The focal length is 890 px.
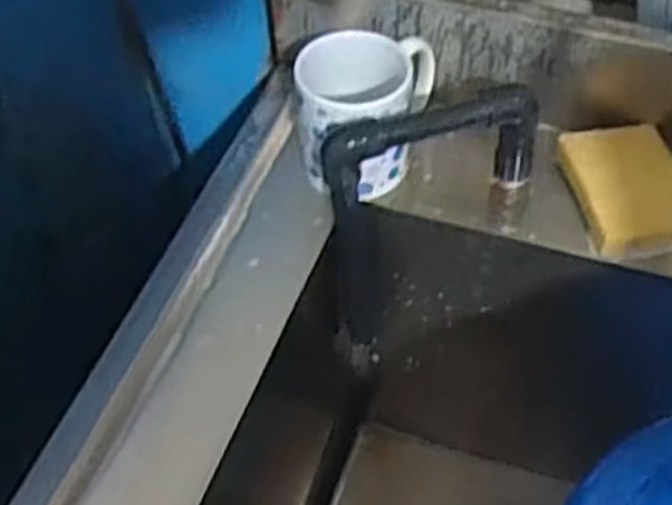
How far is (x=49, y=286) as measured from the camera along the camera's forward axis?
2.516ft

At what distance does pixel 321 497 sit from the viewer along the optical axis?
853 mm

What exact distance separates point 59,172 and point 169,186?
144mm

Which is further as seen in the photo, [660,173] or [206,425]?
[660,173]

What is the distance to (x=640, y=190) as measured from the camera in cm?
60.6

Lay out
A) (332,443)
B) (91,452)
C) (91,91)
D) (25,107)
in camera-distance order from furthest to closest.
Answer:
(332,443), (91,91), (25,107), (91,452)

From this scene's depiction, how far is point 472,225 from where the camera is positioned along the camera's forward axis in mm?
632

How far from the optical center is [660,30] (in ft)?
1.980

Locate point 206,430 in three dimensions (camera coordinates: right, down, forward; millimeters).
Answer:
(-76, 105, 544)

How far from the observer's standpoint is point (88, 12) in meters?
0.749

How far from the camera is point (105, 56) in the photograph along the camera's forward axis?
779 mm

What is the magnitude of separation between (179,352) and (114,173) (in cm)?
29.1

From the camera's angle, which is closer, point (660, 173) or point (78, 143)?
point (660, 173)

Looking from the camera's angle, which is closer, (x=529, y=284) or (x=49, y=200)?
(x=529, y=284)

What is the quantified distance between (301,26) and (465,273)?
0.767 feet

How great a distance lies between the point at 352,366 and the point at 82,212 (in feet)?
0.909

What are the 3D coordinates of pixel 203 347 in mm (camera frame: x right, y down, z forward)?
(-83, 59, 577)

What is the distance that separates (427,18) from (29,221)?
0.354 metres

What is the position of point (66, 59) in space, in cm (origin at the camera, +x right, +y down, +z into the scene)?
(-22.0, -15.9, 73.9)

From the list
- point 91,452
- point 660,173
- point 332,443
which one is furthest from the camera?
point 332,443

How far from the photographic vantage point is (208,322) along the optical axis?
58.9 cm

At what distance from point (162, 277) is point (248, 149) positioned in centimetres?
12.6

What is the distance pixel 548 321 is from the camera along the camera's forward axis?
0.683 metres
